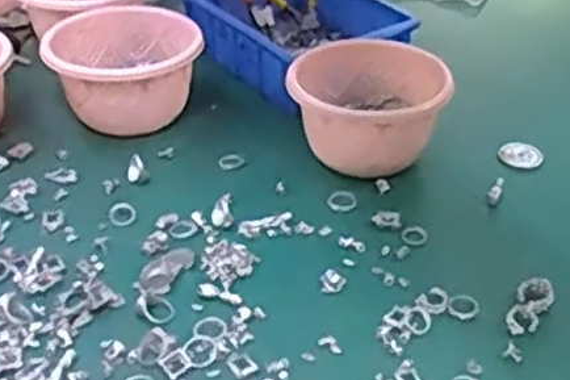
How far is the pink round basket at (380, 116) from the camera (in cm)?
81.6
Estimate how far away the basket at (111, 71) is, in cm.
85.6
